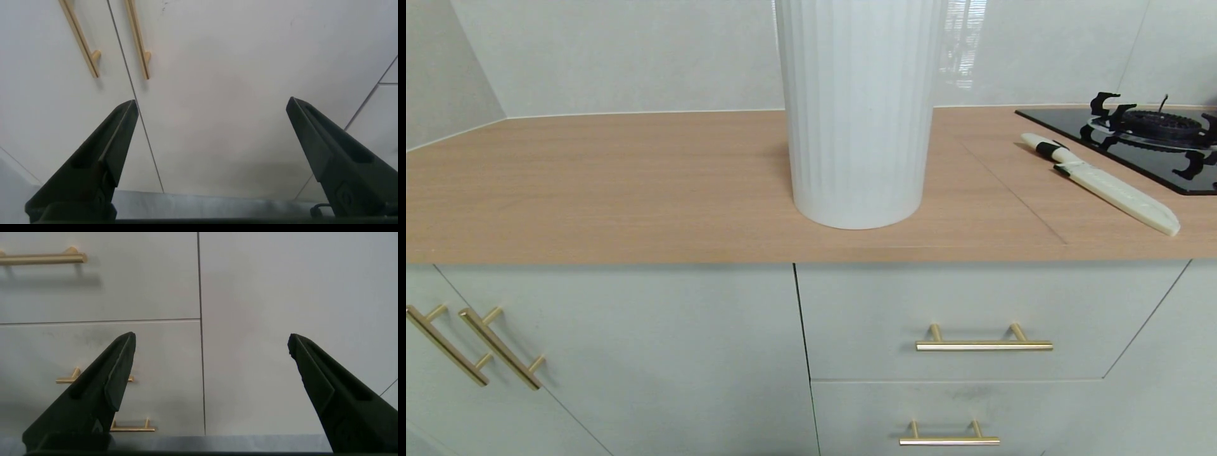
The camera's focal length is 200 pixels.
Query: What's the distance from my viewpoint to the surface at (x=268, y=45)? (in inches)
Result: About 10.0 inches
Query: The cabinet door at (x=236, y=93) is how far from the camera? (in inches)
Result: About 12.3 inches
Query: Depth check: is the surface at (x=97, y=71) in front of the surface at (x=339, y=34) from the camera's point of view?
Result: No
Query: Which one is closer up, the surface at (x=226, y=97) or the surface at (x=24, y=130)?
Result: The surface at (x=226, y=97)
Query: What's the camera depth reading for the surface at (x=364, y=63)? (in inches)
Result: About 10.4 inches
Query: More than 25 inches between the camera and the surface at (x=290, y=52)?
Result: No
